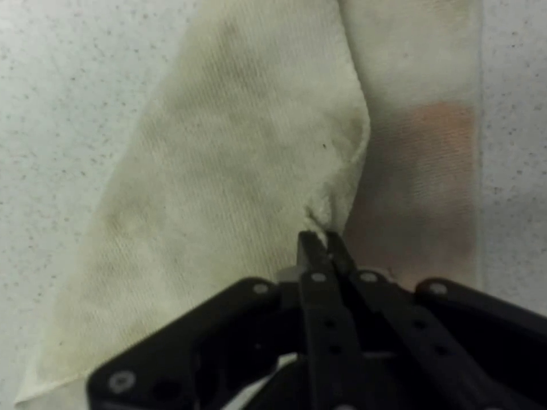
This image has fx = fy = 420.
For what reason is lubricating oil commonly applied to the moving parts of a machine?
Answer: Lubricating oil is applied to reduce friction and wear between the moving parts.
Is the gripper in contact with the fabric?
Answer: Yes, the tips of the gripper are in contact with the fabric.
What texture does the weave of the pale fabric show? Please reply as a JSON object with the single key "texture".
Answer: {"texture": "finely ribbed"}
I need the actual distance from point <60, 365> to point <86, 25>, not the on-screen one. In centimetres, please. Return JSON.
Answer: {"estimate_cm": 18}
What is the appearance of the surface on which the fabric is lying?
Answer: White with dark speckles
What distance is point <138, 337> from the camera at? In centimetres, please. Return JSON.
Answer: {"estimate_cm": 22}
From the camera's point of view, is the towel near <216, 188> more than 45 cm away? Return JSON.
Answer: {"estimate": false}
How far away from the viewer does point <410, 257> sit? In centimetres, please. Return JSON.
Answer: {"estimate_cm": 23}
